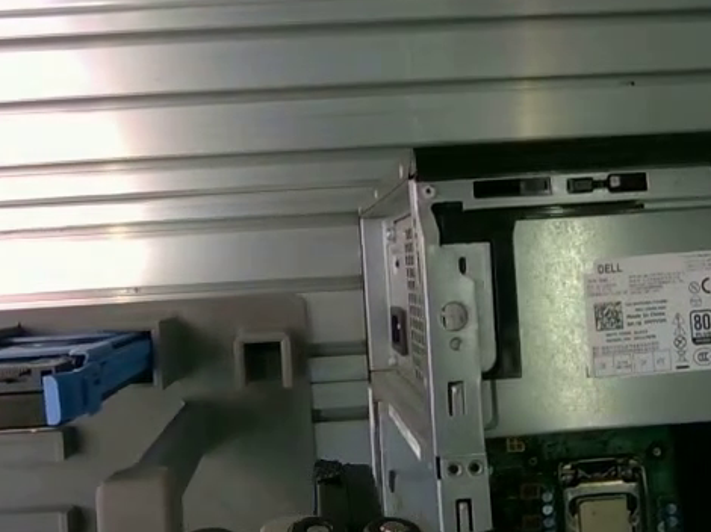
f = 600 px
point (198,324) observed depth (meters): 0.355
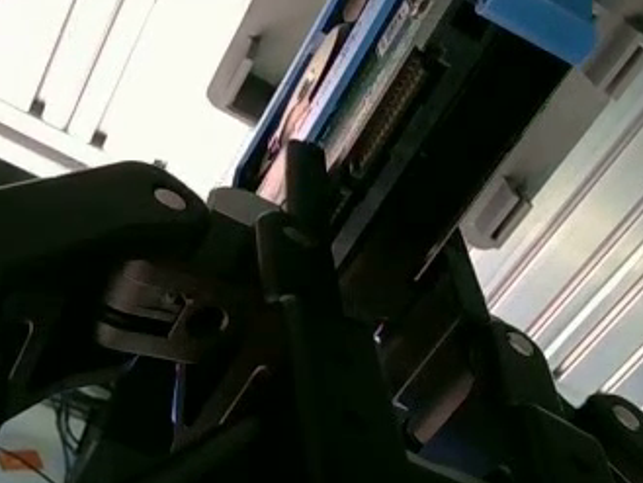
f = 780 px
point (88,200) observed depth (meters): 0.104
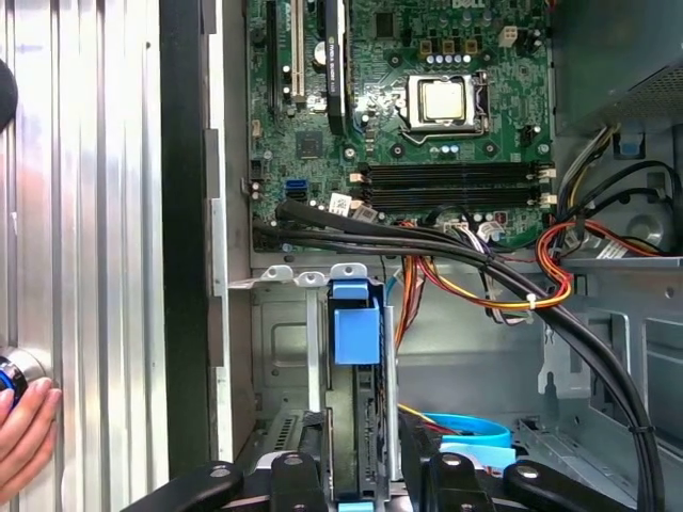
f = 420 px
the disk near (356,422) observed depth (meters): 0.205
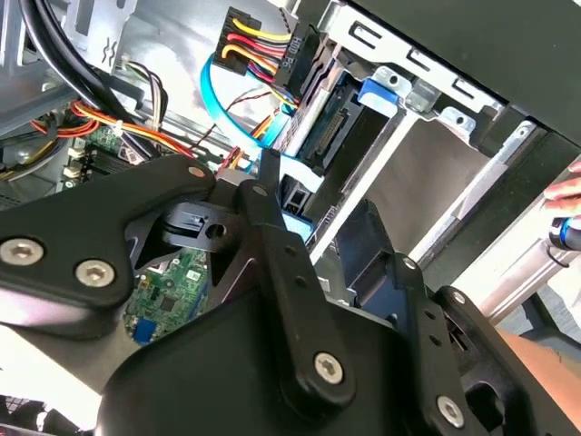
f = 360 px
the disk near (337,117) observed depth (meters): 0.164
